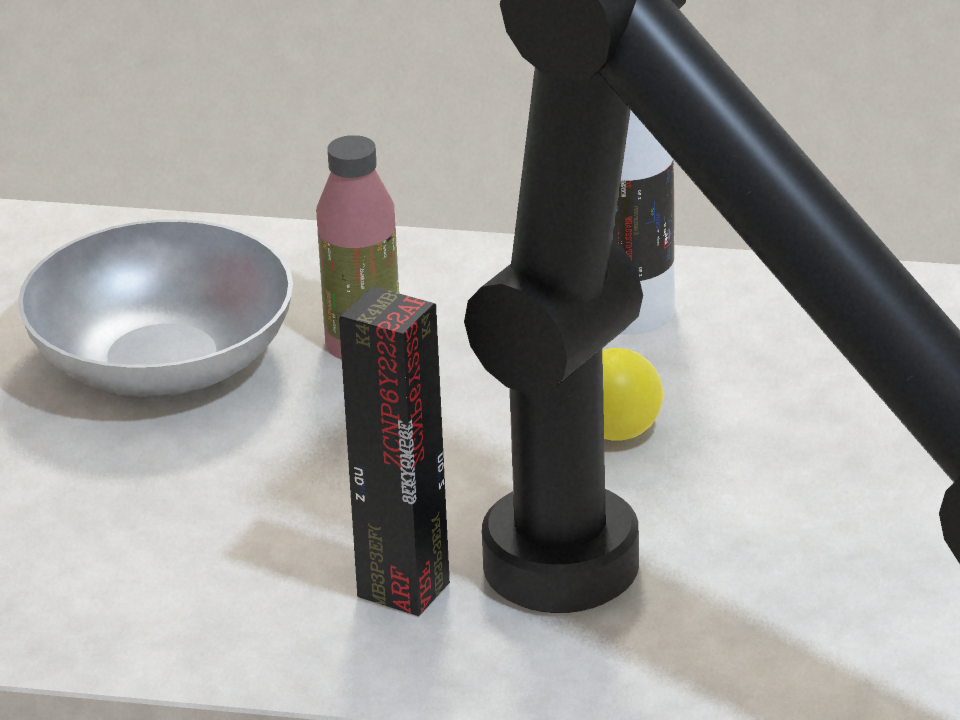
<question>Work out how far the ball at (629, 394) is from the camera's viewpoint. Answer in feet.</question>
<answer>~7.5 ft</answer>
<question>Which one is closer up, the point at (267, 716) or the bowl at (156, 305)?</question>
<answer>the point at (267, 716)</answer>
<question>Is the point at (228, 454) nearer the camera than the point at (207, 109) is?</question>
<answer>yep</answer>
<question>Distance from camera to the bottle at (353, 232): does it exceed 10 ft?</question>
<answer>nope</answer>
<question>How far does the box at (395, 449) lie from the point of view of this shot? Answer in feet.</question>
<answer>~6.9 ft</answer>
